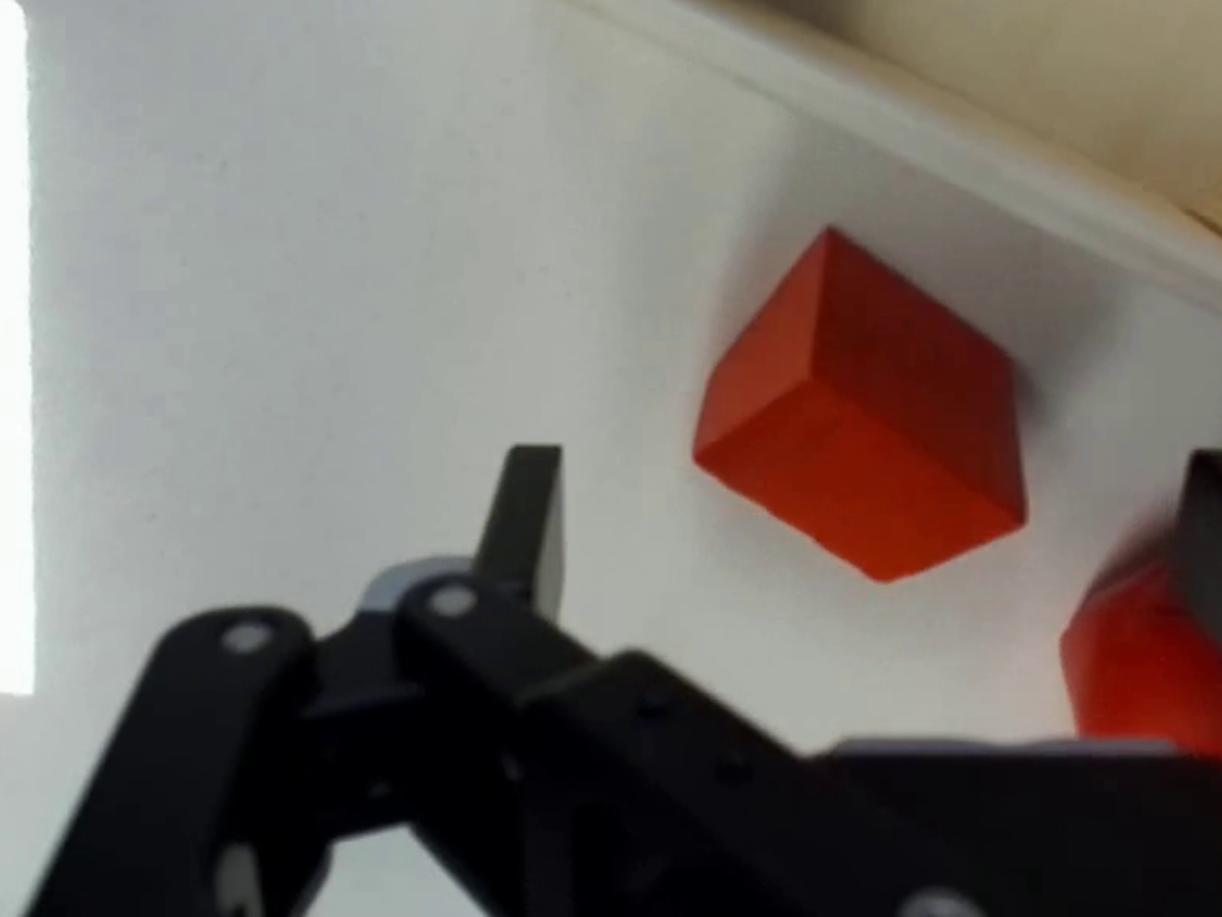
Is the red cube small enough across to fit a 3 inches opening?
Yes
The counter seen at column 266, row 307 is how far from the camera (inches)?
7.6 inches
distance from camera to the red cube (inches)?
6.1 inches
